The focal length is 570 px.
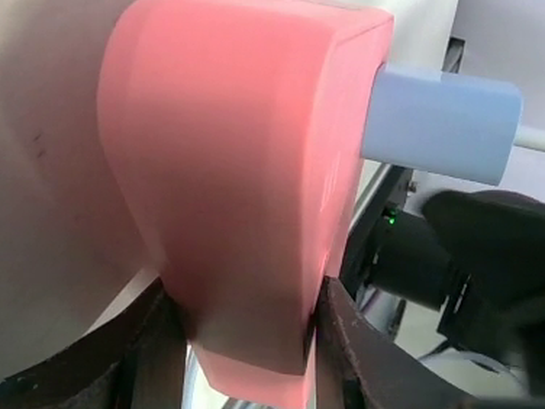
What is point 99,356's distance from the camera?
0.291ft

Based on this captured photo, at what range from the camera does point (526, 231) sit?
0.671ft

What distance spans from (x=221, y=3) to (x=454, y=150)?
10.2cm

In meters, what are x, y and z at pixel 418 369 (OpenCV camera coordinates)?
(0.022, 0.025, 0.085)

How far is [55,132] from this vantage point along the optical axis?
0.112m

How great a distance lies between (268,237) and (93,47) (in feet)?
0.188

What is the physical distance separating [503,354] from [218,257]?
1.039ft

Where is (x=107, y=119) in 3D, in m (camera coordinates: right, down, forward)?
(-0.023, -0.012, 0.080)

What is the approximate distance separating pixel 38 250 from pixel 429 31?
37.4 centimetres

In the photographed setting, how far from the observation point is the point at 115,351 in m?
0.091

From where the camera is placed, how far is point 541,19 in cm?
55.9

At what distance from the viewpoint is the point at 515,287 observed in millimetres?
221

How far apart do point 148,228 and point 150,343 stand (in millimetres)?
20

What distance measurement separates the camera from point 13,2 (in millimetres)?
94

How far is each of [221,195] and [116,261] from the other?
0.244 feet

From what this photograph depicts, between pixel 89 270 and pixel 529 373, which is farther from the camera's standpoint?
pixel 529 373

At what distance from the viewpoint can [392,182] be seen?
0.431m

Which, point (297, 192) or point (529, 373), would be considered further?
point (529, 373)

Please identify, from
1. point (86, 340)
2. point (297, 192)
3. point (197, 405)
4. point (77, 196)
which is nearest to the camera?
point (297, 192)

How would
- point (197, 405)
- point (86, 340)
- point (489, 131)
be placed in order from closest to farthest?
point (86, 340) < point (489, 131) < point (197, 405)

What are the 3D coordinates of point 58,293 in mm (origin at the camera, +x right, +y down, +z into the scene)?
(-48, 20, 128)

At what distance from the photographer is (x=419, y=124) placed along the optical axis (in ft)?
0.534
